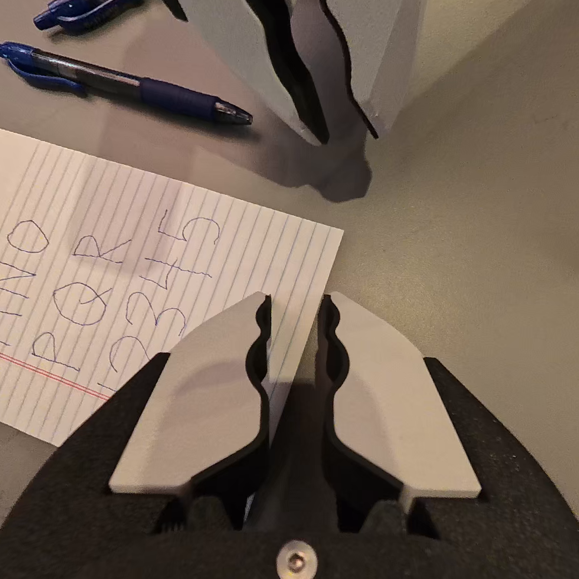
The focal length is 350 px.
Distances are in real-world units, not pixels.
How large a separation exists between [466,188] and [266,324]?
4.09 inches

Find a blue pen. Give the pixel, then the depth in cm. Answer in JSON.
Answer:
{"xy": [118, 82], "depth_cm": 17.5}

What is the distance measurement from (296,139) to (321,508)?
16.0cm

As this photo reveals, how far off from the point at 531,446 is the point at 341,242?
111 mm

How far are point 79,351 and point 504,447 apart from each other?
0.166m

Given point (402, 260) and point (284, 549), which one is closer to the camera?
point (284, 549)

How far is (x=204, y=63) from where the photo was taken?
182mm

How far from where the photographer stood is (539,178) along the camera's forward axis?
148mm

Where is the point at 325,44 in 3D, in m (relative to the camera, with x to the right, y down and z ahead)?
(0.018, -0.113, 0.174)

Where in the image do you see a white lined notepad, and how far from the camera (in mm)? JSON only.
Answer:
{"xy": [154, 226], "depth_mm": 167}

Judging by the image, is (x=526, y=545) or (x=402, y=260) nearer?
(x=526, y=545)

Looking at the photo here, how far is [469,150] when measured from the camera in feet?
0.507

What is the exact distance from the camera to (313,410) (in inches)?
5.53

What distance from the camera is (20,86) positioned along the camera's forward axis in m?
0.194

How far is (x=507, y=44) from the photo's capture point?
16.2 centimetres

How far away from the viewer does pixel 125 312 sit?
0.160 m

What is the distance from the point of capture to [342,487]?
7.0cm

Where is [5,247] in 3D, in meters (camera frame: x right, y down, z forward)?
(-0.136, -0.019, 0.176)
